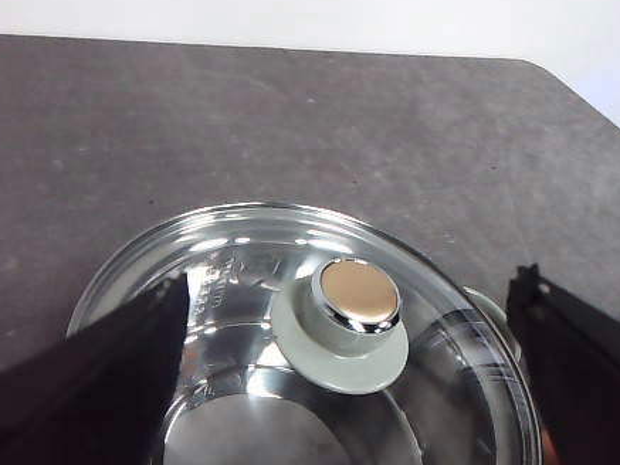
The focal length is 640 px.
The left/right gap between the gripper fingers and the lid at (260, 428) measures 2.3 inches left.
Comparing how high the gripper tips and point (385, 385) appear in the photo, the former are higher.
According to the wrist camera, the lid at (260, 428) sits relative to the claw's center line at 9.0 inches down.
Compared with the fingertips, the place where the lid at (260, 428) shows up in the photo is lower.
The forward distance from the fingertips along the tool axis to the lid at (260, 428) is 8.2 inches.
